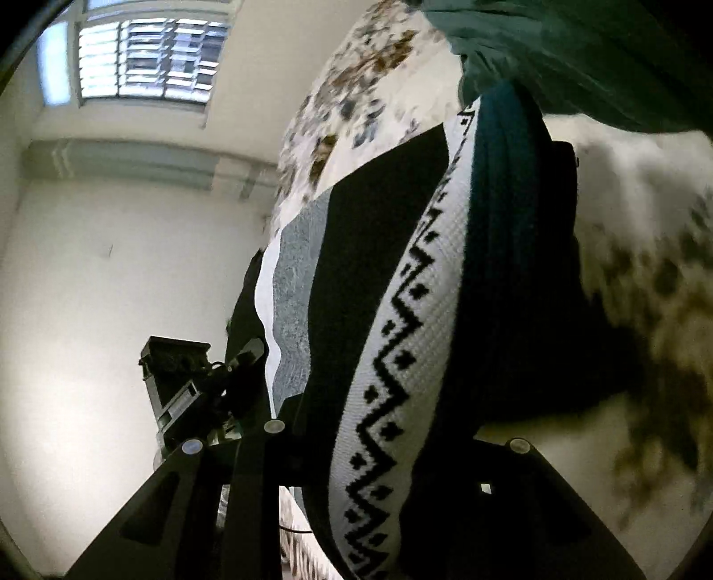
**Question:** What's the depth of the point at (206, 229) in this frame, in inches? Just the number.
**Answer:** 72.2

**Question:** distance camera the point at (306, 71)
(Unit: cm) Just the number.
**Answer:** 98.7

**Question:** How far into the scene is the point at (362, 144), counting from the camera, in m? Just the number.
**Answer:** 0.380

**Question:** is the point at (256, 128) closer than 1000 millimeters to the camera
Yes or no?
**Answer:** No.

